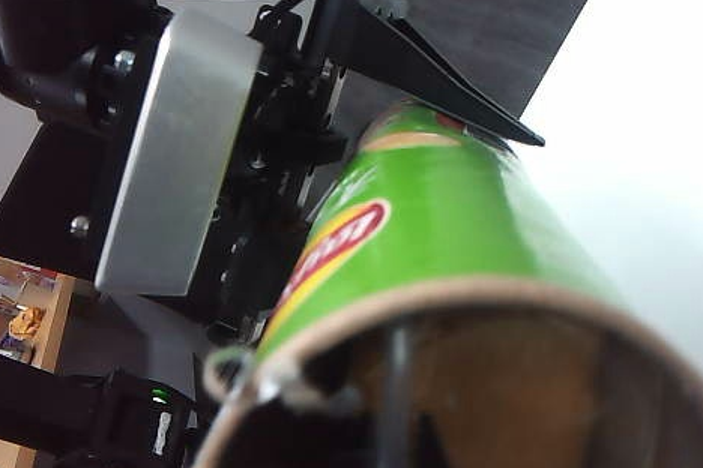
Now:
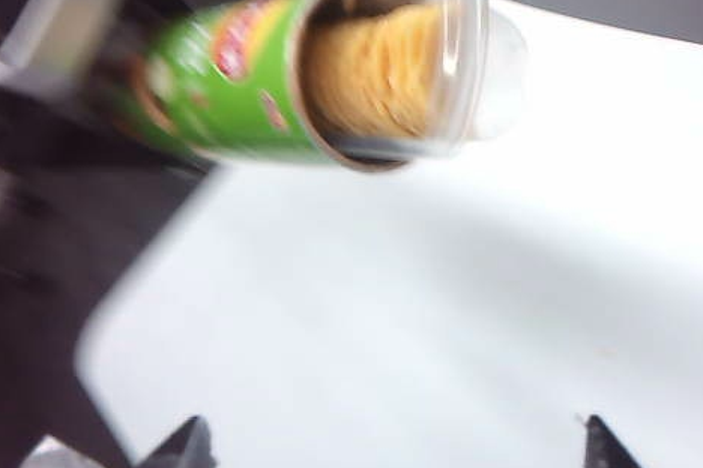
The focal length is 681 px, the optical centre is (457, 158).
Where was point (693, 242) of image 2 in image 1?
out of view
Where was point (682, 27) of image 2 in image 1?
out of view
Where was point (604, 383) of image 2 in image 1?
out of view
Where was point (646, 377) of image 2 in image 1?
out of view
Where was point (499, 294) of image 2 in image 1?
out of view
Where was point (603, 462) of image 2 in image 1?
on the gripper
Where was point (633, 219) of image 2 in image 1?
out of view
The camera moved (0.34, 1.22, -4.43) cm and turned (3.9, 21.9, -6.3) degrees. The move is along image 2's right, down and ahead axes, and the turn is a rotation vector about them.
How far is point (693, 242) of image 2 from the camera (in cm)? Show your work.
Match in image 1: out of view, so can't triangulate
Depth: about 38.8 cm
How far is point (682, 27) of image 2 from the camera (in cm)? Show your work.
Match in image 1: out of view, so can't triangulate
Depth: about 112.0 cm
